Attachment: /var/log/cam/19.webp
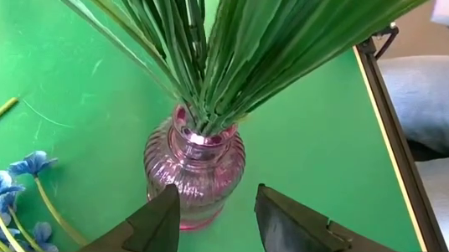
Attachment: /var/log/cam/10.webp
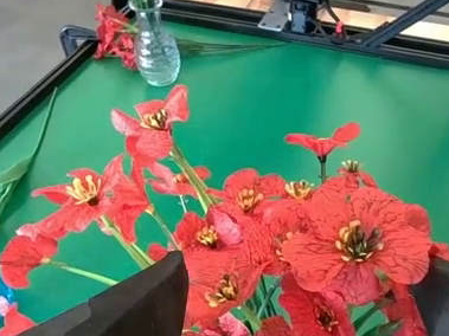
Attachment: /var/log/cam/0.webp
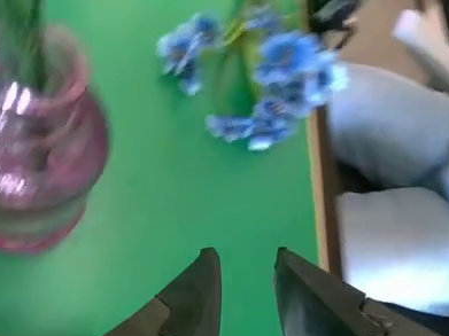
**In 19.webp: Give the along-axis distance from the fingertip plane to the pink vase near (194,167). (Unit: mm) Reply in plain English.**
The along-axis distance from the fingertips to the pink vase near (194,167) works out to 29 mm.

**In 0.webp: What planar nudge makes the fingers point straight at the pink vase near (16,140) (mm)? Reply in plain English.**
The gripper is lined up with the pink vase near (16,140) once it moves 70 mm to the left and 34 mm up.

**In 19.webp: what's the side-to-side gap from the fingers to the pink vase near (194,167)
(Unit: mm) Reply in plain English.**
For the fingers to line up with the pink vase near (194,167), the hand should shift 10 mm to the left.

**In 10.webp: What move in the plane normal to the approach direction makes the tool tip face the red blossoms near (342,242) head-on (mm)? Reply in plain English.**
To aim the arm at the red blossoms near (342,242), jog it 10 mm to the right and 10 mm up.

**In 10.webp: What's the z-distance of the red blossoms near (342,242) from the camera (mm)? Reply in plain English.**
The red blossoms near (342,242) lie at roughly 104 mm from the camera.

